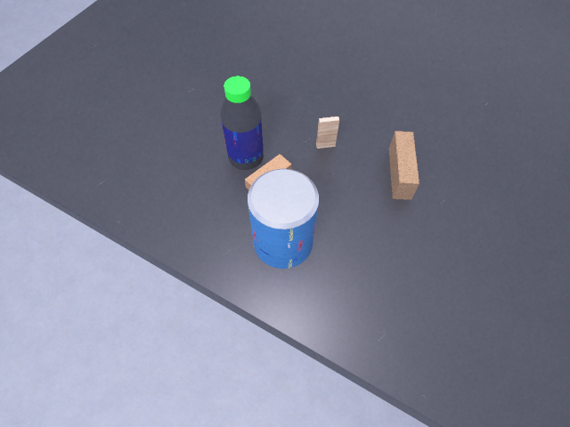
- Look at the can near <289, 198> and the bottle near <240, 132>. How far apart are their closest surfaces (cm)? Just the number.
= 8.6
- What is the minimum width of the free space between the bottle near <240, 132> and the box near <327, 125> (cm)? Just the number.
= 7.7
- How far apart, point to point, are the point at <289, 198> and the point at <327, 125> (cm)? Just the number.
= 17.7
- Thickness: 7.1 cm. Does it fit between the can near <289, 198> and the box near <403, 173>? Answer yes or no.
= Yes
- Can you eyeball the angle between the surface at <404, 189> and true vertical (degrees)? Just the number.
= 0
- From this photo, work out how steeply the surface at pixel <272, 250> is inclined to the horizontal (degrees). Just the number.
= 90
